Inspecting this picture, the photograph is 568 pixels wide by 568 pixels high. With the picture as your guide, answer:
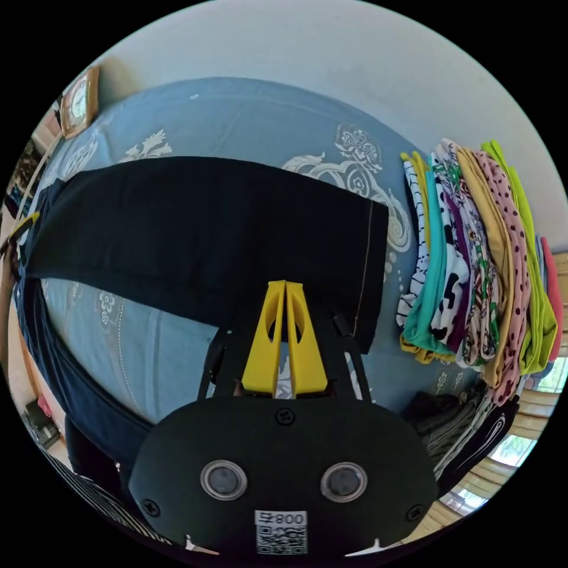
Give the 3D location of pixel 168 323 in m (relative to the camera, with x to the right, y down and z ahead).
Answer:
(-0.145, 0.044, 0.177)

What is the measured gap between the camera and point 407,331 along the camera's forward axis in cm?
17.6

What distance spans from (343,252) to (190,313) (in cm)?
21.0

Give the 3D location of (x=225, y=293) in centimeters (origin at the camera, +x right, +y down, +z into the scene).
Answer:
(-6.8, 0.6, 18.6)

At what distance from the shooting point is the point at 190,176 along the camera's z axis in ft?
0.610

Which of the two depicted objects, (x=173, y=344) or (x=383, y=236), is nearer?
(x=173, y=344)

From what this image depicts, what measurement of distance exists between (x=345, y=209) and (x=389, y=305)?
0.157 m

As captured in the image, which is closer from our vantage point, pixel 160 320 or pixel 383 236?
pixel 160 320

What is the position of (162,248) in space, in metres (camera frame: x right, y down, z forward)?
(-0.158, -0.052, 0.177)

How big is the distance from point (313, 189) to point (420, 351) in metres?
0.274

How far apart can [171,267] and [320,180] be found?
9.44 inches

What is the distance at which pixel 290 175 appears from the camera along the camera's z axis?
0.208 meters

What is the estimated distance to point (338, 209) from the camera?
0.214 m

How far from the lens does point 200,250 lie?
7.27 inches

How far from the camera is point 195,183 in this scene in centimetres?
18.7

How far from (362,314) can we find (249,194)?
22.3 centimetres

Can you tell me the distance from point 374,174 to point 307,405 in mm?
348

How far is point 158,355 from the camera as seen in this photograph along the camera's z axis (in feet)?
0.564

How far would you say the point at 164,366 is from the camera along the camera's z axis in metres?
0.172

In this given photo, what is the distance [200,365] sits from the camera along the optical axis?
18.0cm
